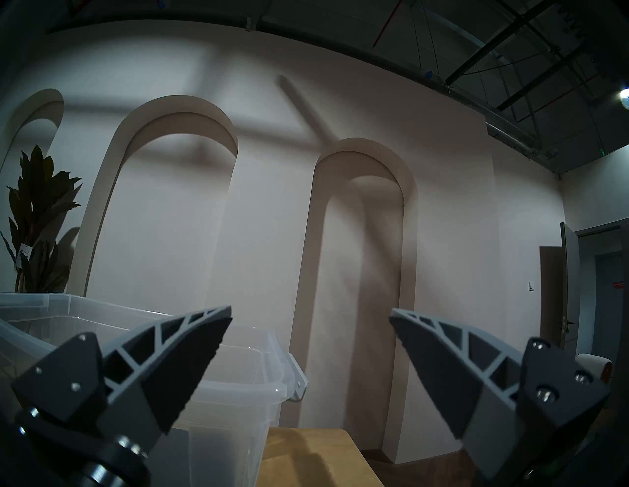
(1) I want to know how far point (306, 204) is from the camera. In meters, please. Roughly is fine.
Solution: 1.48 meters
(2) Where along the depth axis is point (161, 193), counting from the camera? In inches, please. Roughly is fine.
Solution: 57 inches
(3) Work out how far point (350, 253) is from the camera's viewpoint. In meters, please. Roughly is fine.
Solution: 1.70 meters
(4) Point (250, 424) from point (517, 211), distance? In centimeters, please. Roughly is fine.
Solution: 310 centimeters
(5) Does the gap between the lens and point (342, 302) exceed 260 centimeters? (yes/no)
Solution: no
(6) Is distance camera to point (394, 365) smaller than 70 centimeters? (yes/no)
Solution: no
